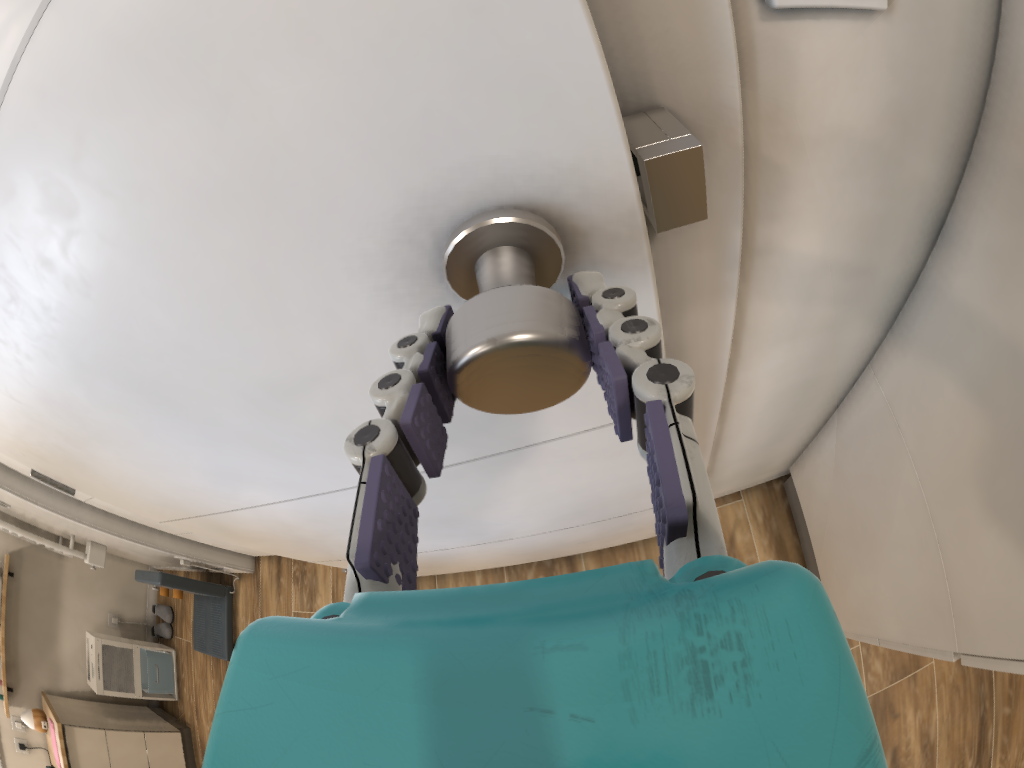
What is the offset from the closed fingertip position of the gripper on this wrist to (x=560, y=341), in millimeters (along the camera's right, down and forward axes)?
(13, 5, -30)

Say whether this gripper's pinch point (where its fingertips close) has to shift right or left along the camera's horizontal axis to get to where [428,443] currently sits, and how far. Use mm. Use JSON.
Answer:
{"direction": "left", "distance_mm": 24}

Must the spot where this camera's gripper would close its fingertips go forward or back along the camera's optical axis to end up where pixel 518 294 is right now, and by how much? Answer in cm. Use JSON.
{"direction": "back", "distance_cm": 2.6}

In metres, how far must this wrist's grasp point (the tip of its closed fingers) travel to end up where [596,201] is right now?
0.062

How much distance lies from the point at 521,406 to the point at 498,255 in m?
0.057

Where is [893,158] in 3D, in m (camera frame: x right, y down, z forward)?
(0.264, -0.156, 0.168)

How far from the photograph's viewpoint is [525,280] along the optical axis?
14.8 cm

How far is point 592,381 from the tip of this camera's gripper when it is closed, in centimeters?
12.7

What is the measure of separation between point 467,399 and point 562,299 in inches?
1.80

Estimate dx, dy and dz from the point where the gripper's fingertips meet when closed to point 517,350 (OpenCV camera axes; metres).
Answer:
(0.000, 0.008, -0.031)

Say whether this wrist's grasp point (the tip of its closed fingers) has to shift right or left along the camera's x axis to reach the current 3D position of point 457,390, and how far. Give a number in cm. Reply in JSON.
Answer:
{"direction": "left", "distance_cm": 1.9}

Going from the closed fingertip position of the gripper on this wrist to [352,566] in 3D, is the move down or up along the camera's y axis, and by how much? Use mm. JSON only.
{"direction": "down", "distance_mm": 53}

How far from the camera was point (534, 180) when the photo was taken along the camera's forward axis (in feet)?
0.449

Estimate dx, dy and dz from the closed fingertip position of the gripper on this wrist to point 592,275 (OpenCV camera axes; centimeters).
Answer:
(2.8, -2.3, -0.2)

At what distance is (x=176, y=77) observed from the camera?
74mm

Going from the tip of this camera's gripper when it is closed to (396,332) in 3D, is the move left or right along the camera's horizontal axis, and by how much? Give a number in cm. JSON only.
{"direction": "left", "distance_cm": 5.9}

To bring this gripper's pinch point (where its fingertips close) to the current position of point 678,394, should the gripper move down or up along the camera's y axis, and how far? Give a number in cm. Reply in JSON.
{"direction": "down", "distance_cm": 1.9}

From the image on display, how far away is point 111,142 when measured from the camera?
3.16 inches

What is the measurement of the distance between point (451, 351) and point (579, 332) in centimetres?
4.0

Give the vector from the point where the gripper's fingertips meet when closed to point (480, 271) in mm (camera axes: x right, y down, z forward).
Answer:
(-13, -26, 5)
